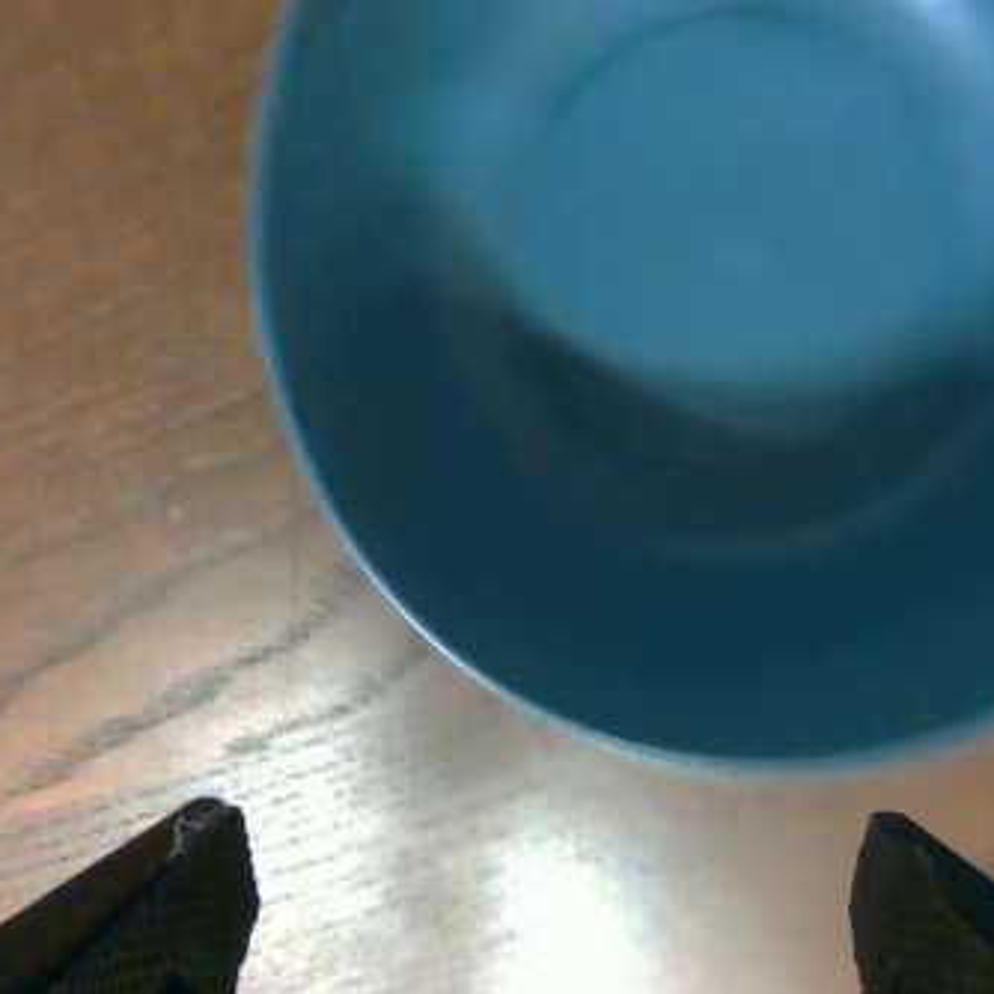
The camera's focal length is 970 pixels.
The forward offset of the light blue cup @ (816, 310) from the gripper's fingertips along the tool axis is 13.4 cm.
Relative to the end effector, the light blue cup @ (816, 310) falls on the right.
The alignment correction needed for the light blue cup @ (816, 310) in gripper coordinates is 5.8 cm to the right and 2.9 cm up.
